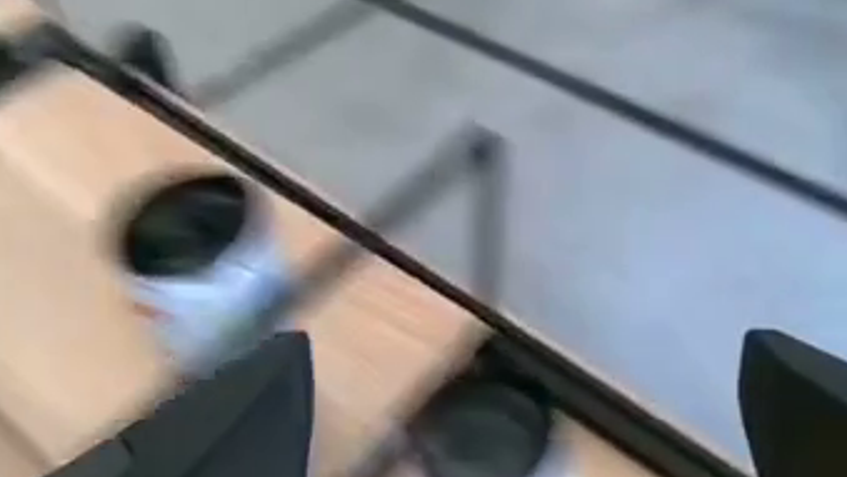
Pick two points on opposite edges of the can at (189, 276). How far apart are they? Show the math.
Real span ≈ 5.0 cm
Opposite edges: (133, 293), (277, 251)
Span in the image = √((277 − 133)² + (293 − 251)²) = 150 px
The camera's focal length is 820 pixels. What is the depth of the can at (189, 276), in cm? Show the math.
Depth = focal length × real span ÷ span in the image = 820 × 5.0 ÷ 150 = 27.3 cm
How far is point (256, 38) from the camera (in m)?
2.305
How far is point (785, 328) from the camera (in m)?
1.516
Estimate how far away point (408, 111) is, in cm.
203.2
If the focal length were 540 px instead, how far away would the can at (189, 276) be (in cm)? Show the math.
Depth = focal length × real span ÷ span in the image = 540 × 5.0 ÷ 150 = 18.0 cm
